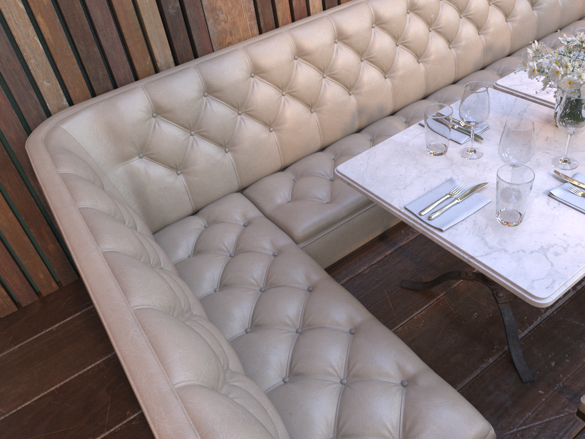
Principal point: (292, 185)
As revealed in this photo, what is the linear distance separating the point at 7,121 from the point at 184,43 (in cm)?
78

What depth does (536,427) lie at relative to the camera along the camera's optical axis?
160 cm

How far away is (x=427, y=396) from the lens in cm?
140

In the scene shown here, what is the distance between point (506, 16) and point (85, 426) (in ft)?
9.78

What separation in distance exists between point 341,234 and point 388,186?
1.97 feet

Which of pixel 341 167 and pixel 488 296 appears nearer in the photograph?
pixel 341 167

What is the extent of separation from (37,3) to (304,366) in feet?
5.23

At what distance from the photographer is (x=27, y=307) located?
2357 mm

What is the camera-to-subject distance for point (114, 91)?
6.76ft

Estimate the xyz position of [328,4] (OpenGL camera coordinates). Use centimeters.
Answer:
(18, 92, -257)

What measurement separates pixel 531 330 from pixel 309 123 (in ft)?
4.23

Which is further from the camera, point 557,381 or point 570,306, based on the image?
point 570,306

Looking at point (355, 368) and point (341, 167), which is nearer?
point (355, 368)

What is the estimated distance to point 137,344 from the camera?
1010 millimetres

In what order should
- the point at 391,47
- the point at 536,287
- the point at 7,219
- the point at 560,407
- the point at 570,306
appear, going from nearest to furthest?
the point at 536,287
the point at 560,407
the point at 570,306
the point at 7,219
the point at 391,47

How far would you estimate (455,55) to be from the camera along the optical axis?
9.32ft

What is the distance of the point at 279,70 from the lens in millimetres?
2295

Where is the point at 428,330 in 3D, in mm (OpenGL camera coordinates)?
(522, -558, -1943)

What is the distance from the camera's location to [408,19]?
2640 mm

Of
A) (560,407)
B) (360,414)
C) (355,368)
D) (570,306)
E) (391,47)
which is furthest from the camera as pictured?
(391,47)

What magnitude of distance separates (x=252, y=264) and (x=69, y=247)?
29.9 inches

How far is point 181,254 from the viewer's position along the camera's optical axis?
2.07 metres

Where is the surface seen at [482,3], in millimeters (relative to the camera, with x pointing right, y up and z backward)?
(1064, 1017, -2831)
